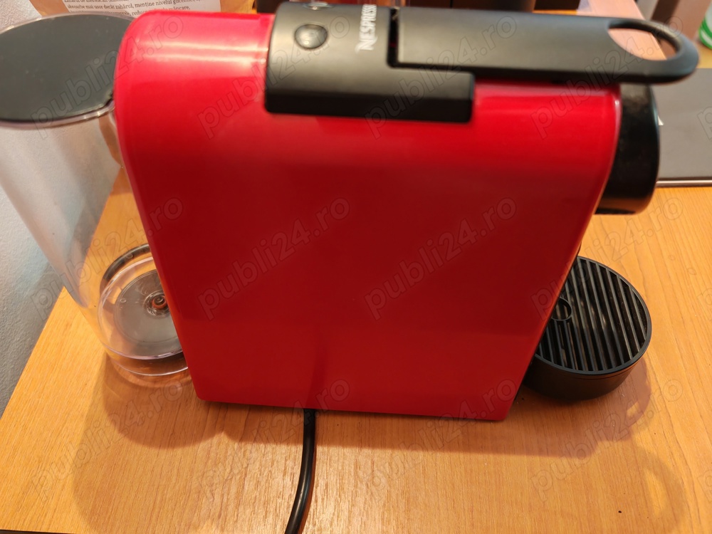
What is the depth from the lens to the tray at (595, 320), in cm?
32.3
